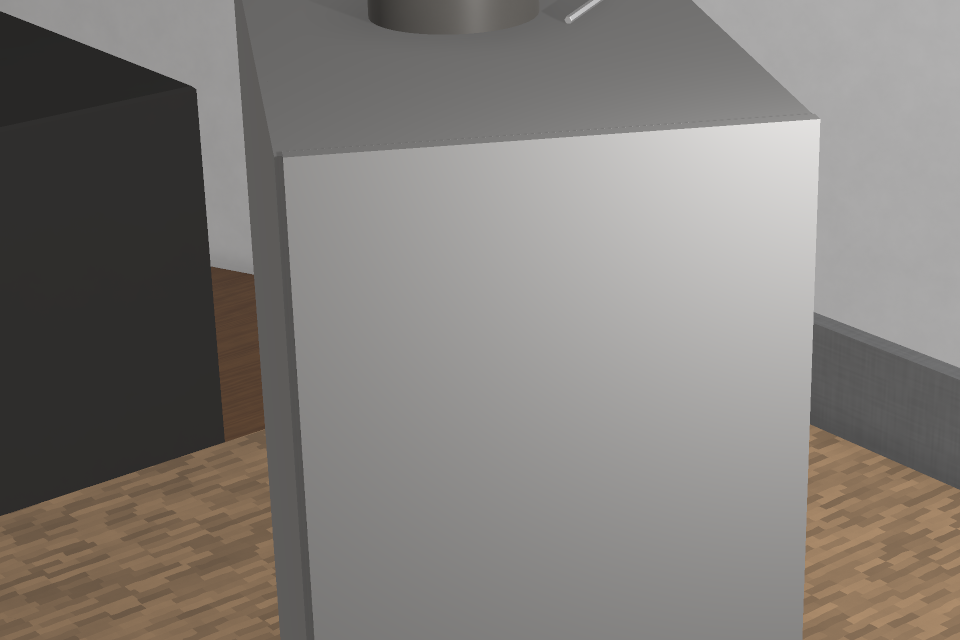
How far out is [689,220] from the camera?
917mm

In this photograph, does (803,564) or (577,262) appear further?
(803,564)

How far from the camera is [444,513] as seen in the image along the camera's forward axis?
0.952m

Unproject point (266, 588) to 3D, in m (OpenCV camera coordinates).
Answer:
(-0.173, 0.217, 1.701)

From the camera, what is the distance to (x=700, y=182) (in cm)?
91.1

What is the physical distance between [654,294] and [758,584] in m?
0.159

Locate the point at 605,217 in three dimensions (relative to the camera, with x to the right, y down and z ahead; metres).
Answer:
(0.054, -0.044, 0.910)

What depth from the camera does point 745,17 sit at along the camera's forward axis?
134.08 inches

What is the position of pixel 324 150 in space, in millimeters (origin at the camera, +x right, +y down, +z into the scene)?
(-66, -71, 886)

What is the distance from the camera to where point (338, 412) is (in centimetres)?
92.5

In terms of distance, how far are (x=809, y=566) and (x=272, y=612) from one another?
43.6 cm

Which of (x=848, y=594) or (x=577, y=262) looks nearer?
(x=577, y=262)

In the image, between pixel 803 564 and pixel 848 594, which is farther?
pixel 848 594

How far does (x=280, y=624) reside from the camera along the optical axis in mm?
1445

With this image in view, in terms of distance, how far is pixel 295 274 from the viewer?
2.948 ft

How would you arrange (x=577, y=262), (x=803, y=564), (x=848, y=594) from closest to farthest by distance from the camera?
(x=577, y=262) < (x=803, y=564) < (x=848, y=594)

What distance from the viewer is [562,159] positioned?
898mm

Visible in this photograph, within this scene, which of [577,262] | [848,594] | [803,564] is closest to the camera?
[577,262]

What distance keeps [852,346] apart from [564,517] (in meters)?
0.977

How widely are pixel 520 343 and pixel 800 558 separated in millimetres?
179

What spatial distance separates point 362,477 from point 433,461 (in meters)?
0.032

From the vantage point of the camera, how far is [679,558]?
0.979 m

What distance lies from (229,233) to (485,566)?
3204mm
